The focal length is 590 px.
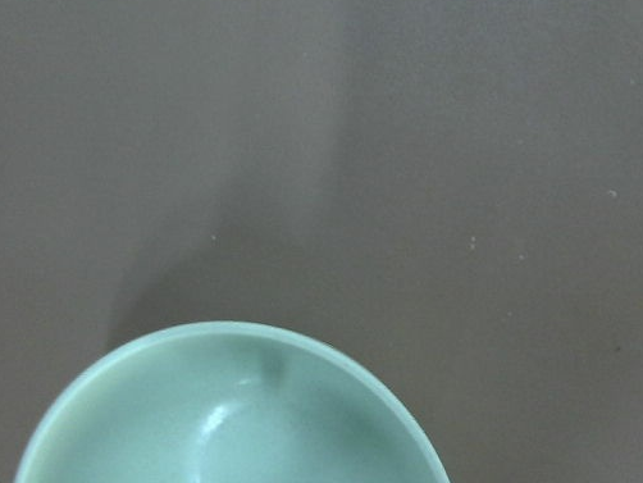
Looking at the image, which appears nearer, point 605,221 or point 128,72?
point 605,221

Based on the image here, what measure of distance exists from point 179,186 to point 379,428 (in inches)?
4.58

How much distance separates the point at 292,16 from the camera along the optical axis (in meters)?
0.223

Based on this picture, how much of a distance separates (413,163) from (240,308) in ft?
0.280

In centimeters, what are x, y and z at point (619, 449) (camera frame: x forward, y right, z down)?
(20.9, 10.6, 7.4)

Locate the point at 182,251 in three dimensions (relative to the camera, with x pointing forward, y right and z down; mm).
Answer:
(231, -54, 4)

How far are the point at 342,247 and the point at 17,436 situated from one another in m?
0.151

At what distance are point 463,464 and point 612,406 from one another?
0.188ft

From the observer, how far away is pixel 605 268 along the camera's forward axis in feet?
0.683

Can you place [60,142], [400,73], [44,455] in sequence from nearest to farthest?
[44,455] < [400,73] < [60,142]

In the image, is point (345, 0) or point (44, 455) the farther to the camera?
point (345, 0)

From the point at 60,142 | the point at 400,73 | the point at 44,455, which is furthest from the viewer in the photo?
the point at 60,142

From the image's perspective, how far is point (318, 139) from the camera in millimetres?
223

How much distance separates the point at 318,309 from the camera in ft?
0.735

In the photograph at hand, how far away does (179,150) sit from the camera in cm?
23.1

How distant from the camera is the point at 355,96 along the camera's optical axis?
0.220m

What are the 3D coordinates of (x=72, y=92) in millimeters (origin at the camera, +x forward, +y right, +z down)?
(237, -99, -59)

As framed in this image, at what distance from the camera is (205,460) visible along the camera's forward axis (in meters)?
0.223

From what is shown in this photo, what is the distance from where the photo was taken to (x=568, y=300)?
210 millimetres

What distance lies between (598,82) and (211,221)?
0.151 meters

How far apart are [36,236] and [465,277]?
169mm

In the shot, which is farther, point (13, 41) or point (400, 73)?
point (13, 41)

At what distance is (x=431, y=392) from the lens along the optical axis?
0.716ft
